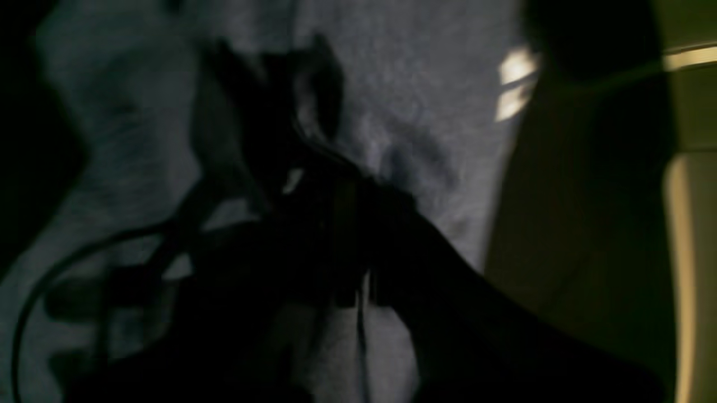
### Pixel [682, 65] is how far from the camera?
31.8 cm

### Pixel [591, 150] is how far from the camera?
26.3 cm

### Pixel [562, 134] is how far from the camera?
23.9 cm

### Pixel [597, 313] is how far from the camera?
29.1 cm

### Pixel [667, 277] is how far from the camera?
36.8 cm

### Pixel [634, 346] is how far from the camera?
33.7 cm

